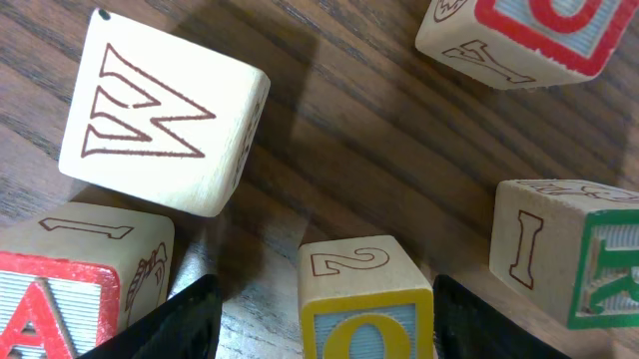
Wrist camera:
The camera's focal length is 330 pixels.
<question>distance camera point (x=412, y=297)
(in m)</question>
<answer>0.069</answer>
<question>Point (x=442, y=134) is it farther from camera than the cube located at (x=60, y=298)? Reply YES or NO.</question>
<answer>YES</answer>
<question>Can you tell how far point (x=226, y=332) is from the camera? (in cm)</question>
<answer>10.1</answer>
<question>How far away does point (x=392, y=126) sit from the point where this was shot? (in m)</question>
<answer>0.091</answer>
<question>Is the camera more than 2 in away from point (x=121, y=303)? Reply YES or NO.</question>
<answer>YES</answer>
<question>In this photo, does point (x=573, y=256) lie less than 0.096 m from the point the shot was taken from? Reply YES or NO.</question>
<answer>YES</answer>
